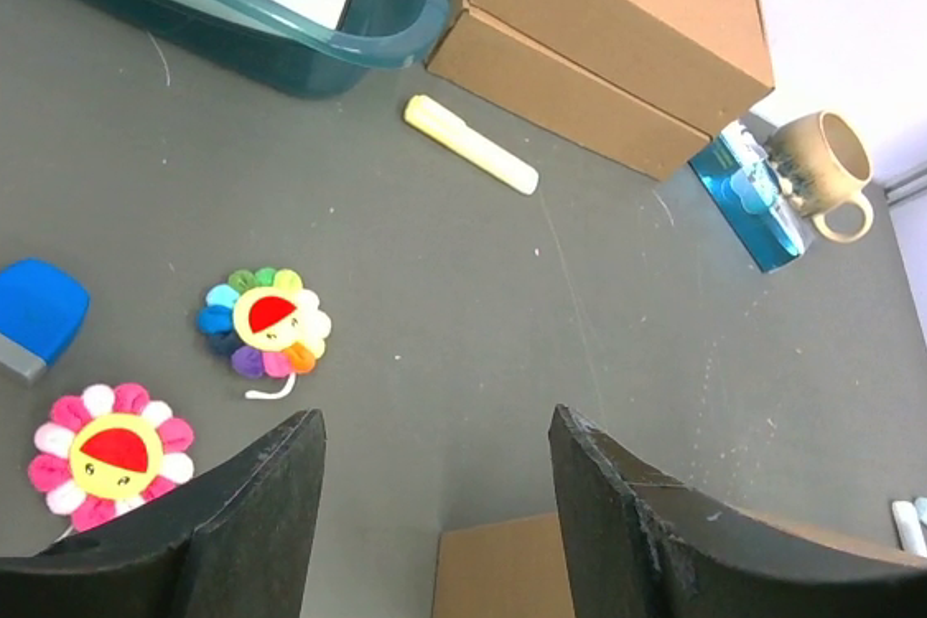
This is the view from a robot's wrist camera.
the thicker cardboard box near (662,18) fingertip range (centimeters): 44.4
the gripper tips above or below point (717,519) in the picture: above
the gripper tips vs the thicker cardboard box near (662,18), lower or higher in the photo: lower
